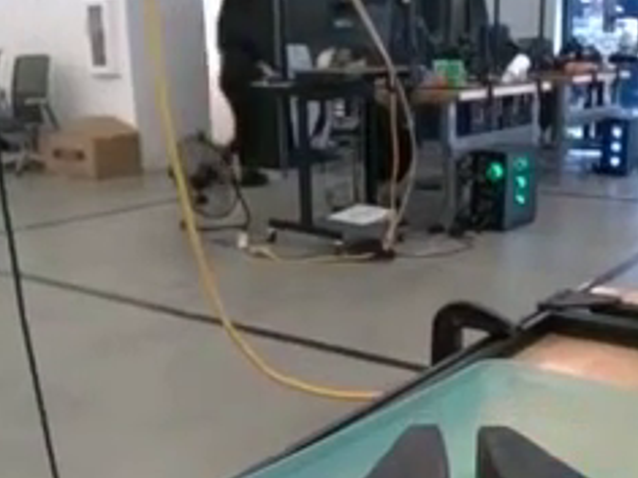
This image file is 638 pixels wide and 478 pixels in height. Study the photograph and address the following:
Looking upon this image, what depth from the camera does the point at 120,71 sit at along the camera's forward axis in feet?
20.753

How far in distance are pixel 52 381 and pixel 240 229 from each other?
199.2 centimetres

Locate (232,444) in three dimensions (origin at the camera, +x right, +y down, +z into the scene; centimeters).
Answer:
(-23.3, 55.9, 237.5)

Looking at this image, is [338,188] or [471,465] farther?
[338,188]

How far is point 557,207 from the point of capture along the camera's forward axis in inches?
198.05

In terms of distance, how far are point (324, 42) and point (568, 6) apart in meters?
1.905

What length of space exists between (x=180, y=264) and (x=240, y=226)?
23.69 inches

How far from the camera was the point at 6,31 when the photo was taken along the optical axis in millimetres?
6505

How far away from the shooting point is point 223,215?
5.056 metres

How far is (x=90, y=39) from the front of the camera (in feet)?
20.803

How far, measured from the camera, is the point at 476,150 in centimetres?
465.6

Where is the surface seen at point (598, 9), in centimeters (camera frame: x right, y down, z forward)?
(172.2, -140.2, 539.1)

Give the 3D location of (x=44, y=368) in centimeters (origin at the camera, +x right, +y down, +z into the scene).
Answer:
(-92.1, 44.0, 300.9)

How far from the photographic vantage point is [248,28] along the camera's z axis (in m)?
4.679

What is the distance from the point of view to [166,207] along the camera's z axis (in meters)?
5.458

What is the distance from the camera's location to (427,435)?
102mm

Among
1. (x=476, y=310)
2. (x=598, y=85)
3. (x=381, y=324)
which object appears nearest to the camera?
(x=476, y=310)

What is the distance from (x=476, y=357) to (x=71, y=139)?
6.064 m

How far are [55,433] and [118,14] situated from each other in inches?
170.83

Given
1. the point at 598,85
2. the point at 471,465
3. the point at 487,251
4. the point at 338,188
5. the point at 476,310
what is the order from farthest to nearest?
the point at 598,85, the point at 338,188, the point at 487,251, the point at 476,310, the point at 471,465

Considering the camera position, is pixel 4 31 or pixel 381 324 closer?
pixel 381 324

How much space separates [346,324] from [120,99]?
366.1 centimetres

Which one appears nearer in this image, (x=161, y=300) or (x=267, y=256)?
(x=161, y=300)
